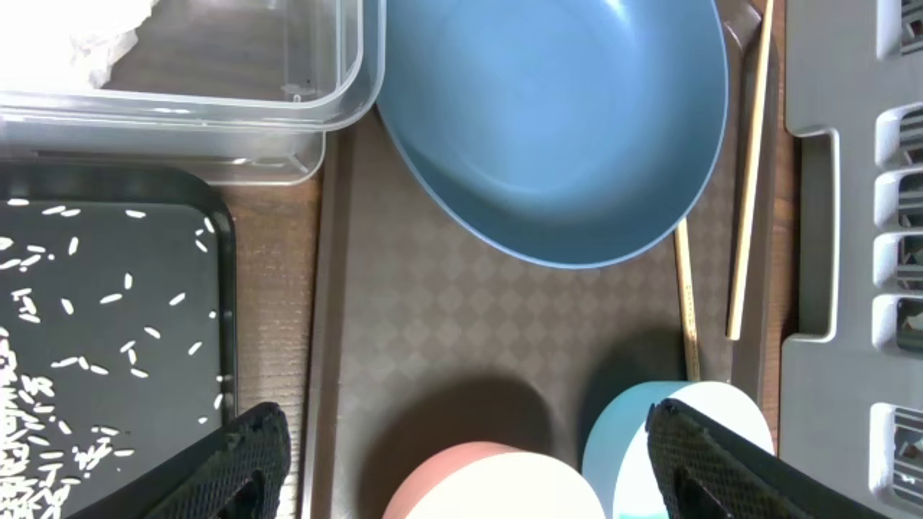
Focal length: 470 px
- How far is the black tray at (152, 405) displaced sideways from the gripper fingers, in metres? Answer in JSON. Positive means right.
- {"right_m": -0.134}
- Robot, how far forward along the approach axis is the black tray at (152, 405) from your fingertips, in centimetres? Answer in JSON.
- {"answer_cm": 8.1}
